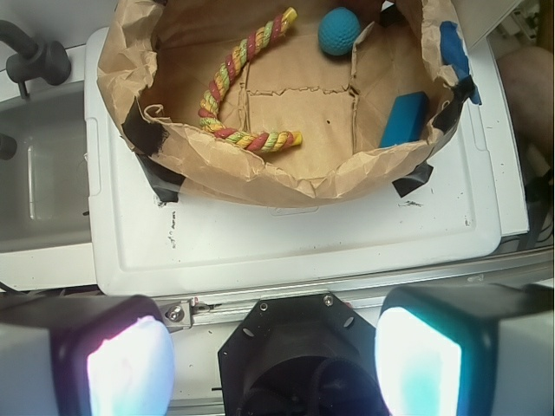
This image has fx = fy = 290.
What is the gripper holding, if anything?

Nothing

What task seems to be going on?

Moving items in or out of a bag

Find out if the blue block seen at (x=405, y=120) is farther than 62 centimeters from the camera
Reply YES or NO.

NO

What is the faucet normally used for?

Dispensing water

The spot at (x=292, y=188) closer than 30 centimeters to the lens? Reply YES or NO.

YES

